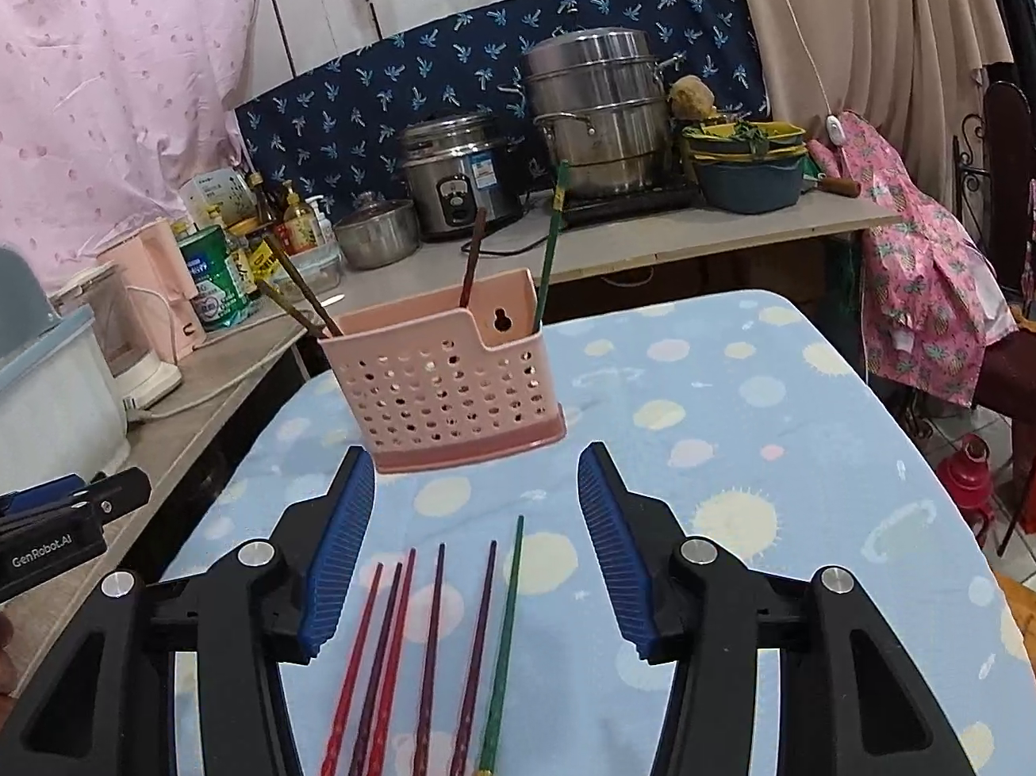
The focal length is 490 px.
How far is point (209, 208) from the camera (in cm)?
98.8
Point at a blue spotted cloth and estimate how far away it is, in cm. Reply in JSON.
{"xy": [324, 131], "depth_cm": 123.2}
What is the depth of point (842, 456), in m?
0.292
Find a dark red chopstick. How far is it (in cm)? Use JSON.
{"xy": [360, 639], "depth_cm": 28.4}
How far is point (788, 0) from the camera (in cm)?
78.4
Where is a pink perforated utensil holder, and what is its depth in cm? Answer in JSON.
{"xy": [439, 381], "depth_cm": 40.8}
